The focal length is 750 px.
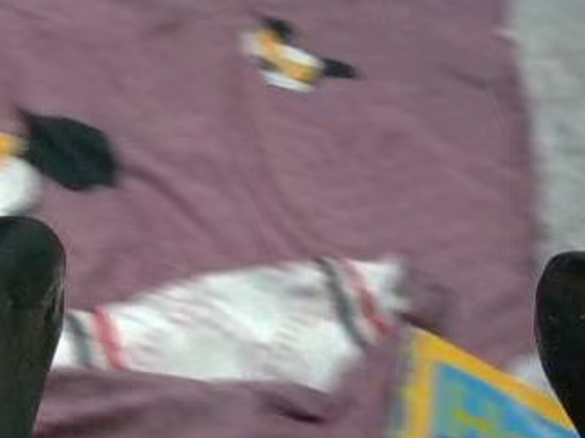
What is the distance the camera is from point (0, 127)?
1.949ft

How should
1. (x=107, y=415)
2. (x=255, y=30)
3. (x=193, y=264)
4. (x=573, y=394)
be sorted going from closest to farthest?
(x=573, y=394) → (x=107, y=415) → (x=193, y=264) → (x=255, y=30)

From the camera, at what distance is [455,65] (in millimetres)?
902

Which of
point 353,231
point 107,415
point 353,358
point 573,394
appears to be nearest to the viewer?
point 573,394

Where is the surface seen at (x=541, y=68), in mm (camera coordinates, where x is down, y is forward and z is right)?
(-203, 1025, 336)

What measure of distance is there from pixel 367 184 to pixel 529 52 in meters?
0.503

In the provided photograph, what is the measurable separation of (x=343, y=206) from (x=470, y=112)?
26.1 centimetres

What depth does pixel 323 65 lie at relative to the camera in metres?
0.826

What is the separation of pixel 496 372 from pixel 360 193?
0.213m

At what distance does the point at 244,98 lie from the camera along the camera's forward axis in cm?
72.3

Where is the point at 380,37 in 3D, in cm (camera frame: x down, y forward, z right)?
(-21.9, 90.9, 10.6)

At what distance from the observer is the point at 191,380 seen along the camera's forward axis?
1.375 ft

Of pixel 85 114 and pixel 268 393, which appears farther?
pixel 85 114

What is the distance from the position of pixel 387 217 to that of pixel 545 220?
0.203 m

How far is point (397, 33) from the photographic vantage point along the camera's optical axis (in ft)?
3.030

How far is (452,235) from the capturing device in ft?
2.118

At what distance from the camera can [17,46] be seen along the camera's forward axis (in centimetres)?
68.6

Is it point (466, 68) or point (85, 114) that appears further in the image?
point (466, 68)

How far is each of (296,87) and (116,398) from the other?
0.456 meters

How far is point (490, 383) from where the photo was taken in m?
0.504

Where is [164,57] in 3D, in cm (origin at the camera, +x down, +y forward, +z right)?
(-16.1, 74.0, -12.8)

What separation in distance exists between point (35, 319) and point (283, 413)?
358mm

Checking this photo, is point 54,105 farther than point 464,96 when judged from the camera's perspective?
No
